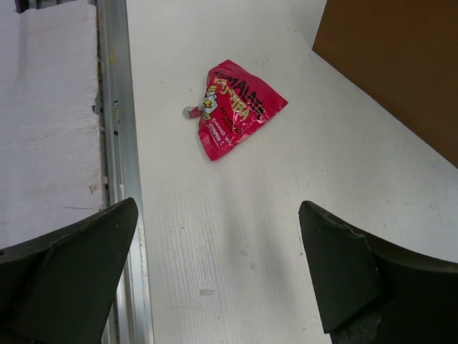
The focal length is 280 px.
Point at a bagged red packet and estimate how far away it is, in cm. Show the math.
Location: (239, 103)
Endpoints: (199, 127), (260, 79)
Span in pixels = sqrt((260 - 199)^2 + (127 - 79)^2) = 78 px
Real span: about 8.6 cm
Depth = focal length * real span / span in pixels = 280 * 8.6 / 78 = 30.9 cm
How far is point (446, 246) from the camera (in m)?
0.255
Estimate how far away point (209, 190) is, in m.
0.293
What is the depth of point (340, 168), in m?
0.282
